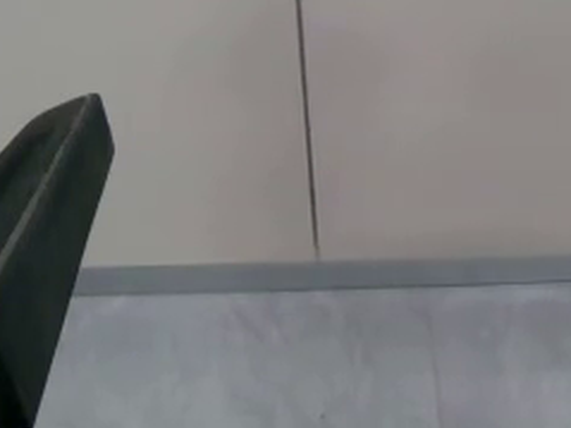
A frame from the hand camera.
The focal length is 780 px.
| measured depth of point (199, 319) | 0.97 meters |
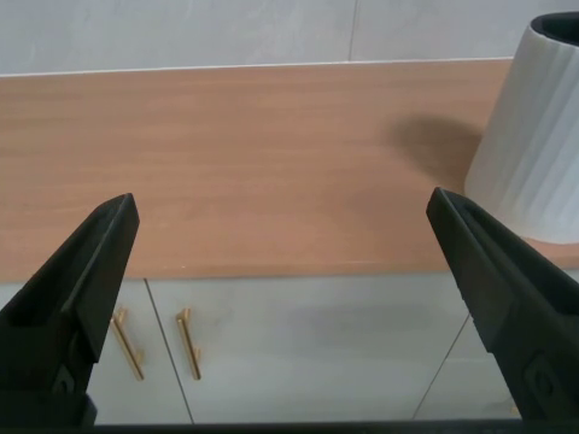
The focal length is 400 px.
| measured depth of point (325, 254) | 0.43 meters |
